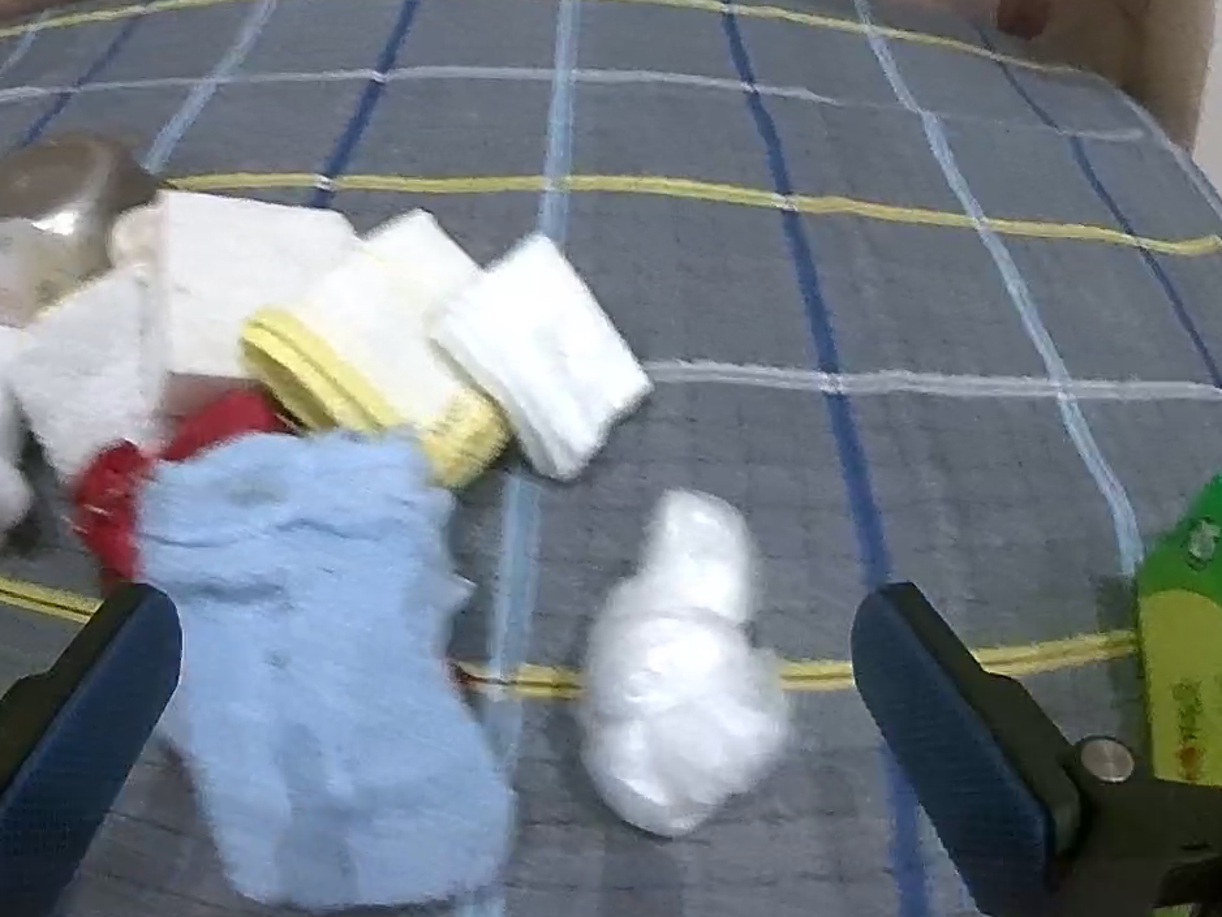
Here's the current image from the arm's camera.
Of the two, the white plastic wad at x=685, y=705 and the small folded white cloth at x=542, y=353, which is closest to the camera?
the white plastic wad
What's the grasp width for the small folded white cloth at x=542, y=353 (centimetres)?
6.2 centimetres
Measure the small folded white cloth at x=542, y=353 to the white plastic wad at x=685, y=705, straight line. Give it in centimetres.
10.9 centimetres
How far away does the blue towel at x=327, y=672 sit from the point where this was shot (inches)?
5.9 inches
